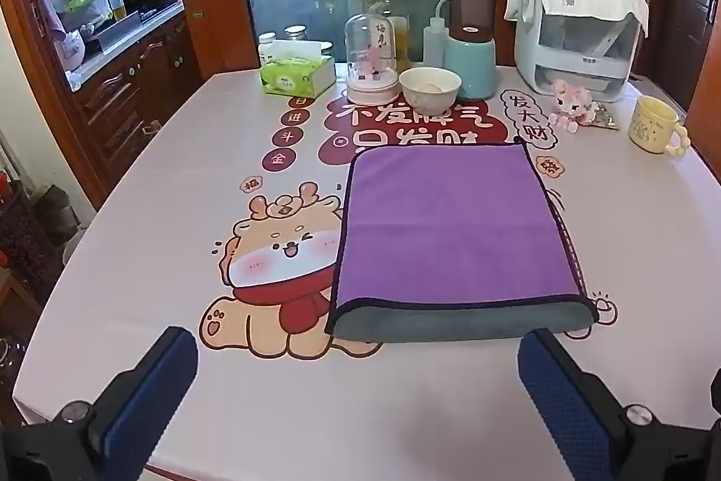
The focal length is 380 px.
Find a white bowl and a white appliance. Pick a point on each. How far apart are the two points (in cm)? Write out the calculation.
White bowl: at (430, 91), depth ≈ 66.4 cm
White appliance: at (579, 15), depth ≈ 55.0 cm
Gap across the image ≈ 32.0 cm
Depth gap = 66.4 - 55.0 = 11.4 cm
Distance = √(gap across the image² + depth gap²) = √(32.0² + 11.4²) = 34.0 cm
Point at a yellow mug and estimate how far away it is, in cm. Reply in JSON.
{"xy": [655, 121], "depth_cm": 52.0}
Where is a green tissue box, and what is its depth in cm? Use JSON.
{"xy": [285, 77], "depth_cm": 73.7}
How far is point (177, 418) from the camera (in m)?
0.323
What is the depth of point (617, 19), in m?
0.534
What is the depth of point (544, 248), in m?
0.436
